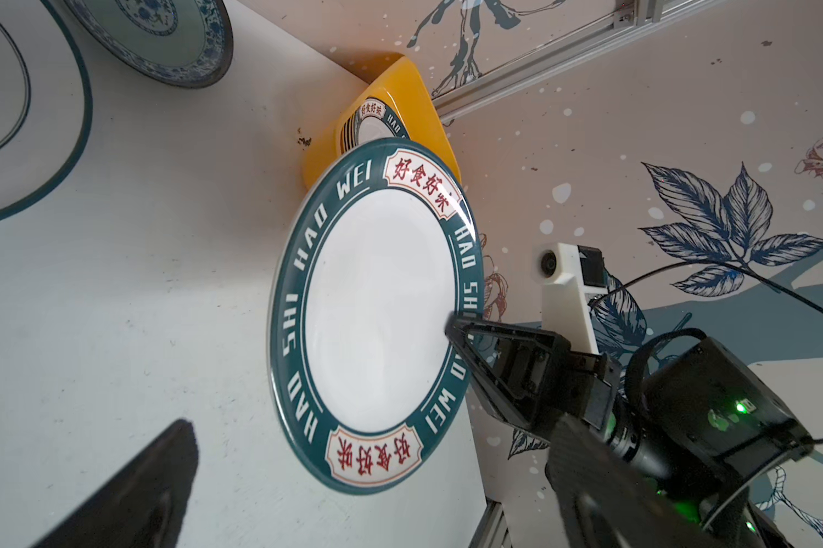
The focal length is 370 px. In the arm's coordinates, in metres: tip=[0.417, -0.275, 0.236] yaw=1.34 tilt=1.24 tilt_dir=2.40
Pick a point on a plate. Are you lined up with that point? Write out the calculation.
Plate: at (382, 263)
Going straight down, the gripper lands at: (39, 442)
Offset right in the image ≈ 0.083 m
Offset up in the image ≈ 0.086 m
Image right, in the arm's axes = (cos(yaw), sin(yaw)) = (cos(1.34), sin(1.34)) = (0.229, 0.973)
Image up, in the arm's axes = (-sin(yaw), cos(yaw)) = (-0.973, 0.229)
Move = offset right * image right + offset up * image up = 0.083 * (0.229, 0.973) + 0.086 * (-0.973, 0.229) = (-0.065, 0.100) m
New position = tip + move = (0.417, -0.275) + (-0.065, 0.100) = (0.352, -0.175) m
Length of the move = sqrt((-0.065)^2 + 0.100^2) = 0.119 m
Lined up (within 0.02 m)? 0.119 >= 0.02, so no
